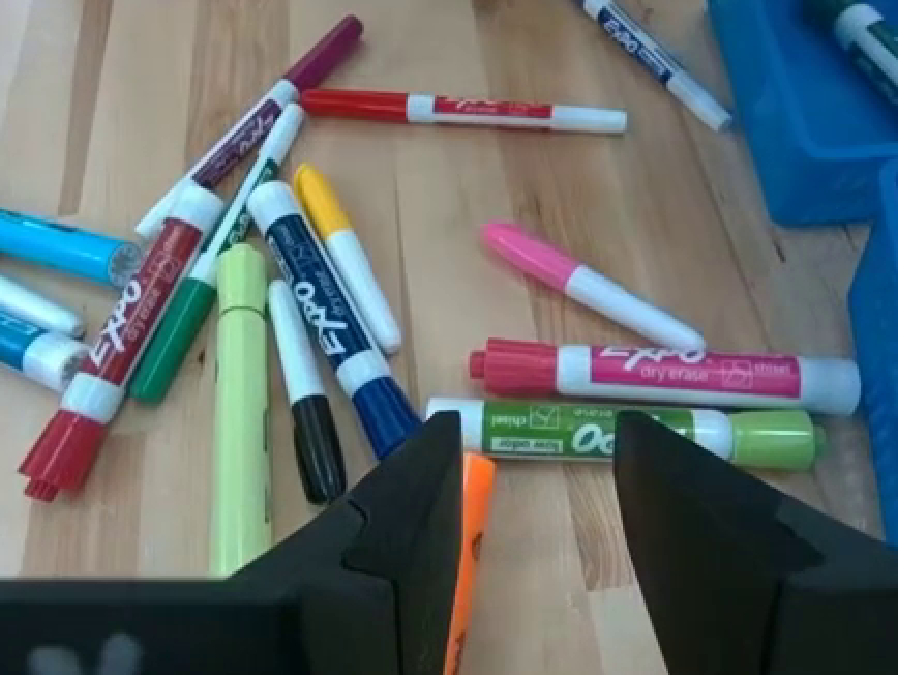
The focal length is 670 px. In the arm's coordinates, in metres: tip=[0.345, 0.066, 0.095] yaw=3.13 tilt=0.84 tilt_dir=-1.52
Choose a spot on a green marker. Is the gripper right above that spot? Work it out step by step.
Green marker: pixel (768, 439)
Spot straight below the gripper: (532, 543)
Offset right in the image ≈ 0.072 m
Offset up in the image ≈ 0.027 m
Image right, in the arm's axes = (cos(yaw), sin(yaw)) = (cos(3.13), sin(3.13)) = (-1.000, 0.012)
Image up, in the arm's axes = (-sin(yaw), cos(yaw)) = (-0.012, -1.000)
Move = offset right × image right + offset up × image up = 0.072 × (-1.000, 0.012) + 0.027 × (-0.012, -1.000) = (-0.072, -0.026) m
Goal = tip + move = (0.345, 0.066) + (-0.072, -0.026) = (0.273, 0.040) m
Length of the move = √((-0.072)² + (-0.026)²) = 0.077 m
Lined up (within 0.02 m)? 0.077 ≥ 0.02, so no
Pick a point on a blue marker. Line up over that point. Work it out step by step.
Blue marker: pixel (385, 415)
Spot straight below the gripper: (532, 543)
Offset right in the image ≈ -0.044 m
Offset up in the image ≈ 0.036 m
Image right, in the arm's axes = (cos(yaw), sin(yaw)) = (cos(3.13), sin(3.13)) = (-1.000, 0.012)
Image up, in the arm's axes = (-sin(yaw), cos(yaw)) = (-0.012, -1.000)
Move = offset right × image right + offset up × image up = -0.044 × (-1.000, 0.012) + 0.036 × (-0.012, -1.000) = (0.044, -0.037) m
Goal = tip + move = (0.345, 0.066) + (0.044, -0.037) = (0.389, 0.029) m
Length of the move = √(0.044² + (-0.037)²) = 0.057 m
Already lined up (within 0.02 m)? 0.057 ≥ 0.02, so no
